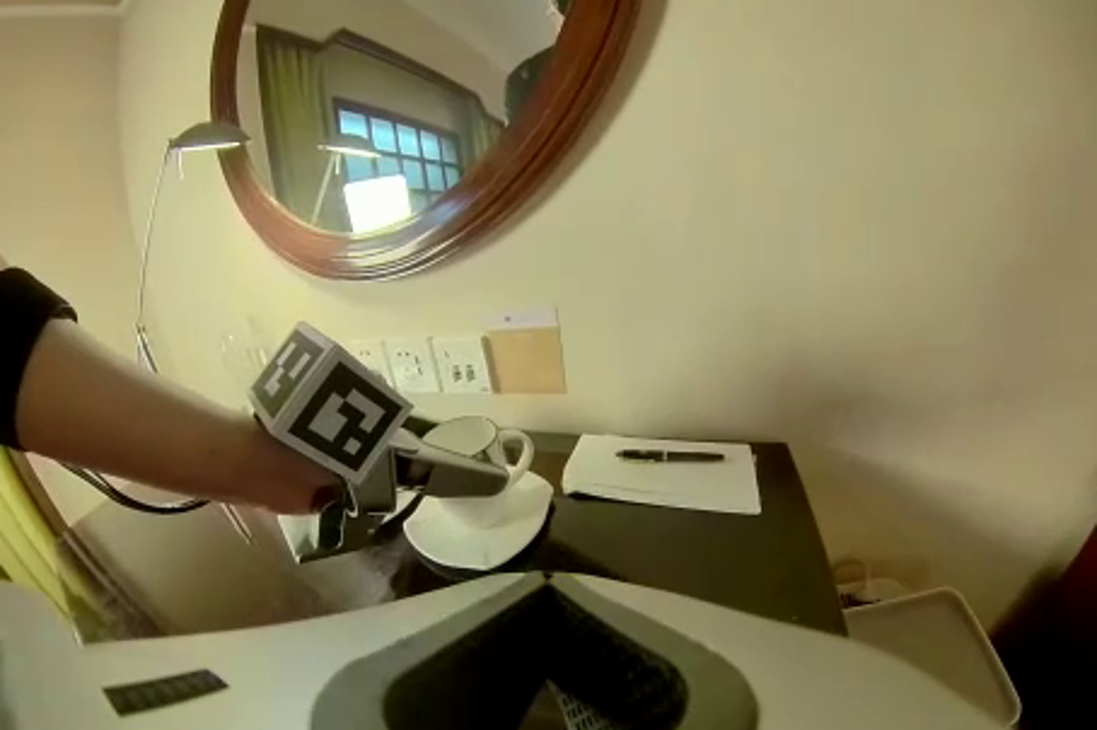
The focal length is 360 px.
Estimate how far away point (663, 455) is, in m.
0.404
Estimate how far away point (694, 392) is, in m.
0.425
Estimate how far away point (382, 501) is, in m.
0.233
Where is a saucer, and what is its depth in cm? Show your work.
Position in the image: (448, 540)
Edges: (413, 545), (547, 512)
Apparent span = sqrt((547 - 413)**2 + (545 - 512)**2) = 138 px
Real span ~ 13.7 cm
Distance from the camera = focal length * real span / apparent span = 360 * 13.7 / 138 = 35.7 cm
